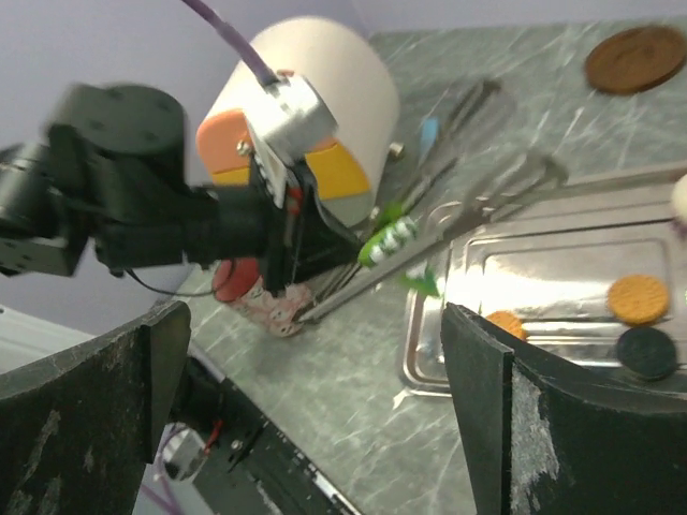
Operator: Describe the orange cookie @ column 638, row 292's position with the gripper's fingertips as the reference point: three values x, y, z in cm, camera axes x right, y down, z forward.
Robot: (28.9, 1.6, 28.0)
